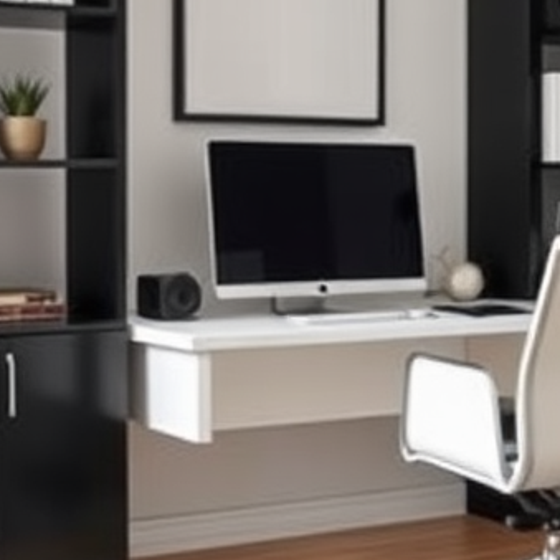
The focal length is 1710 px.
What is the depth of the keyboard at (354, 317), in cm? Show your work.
Edge pixels: (288, 322), (437, 316)
Real size ≈ 38.5 cm
Apparent size = √((437 - 288)² + (322 - 316)²) = 149 px
Depth = focal length · real size / apparent size = 1710 · 38.5 / 149 = 441.8 cm
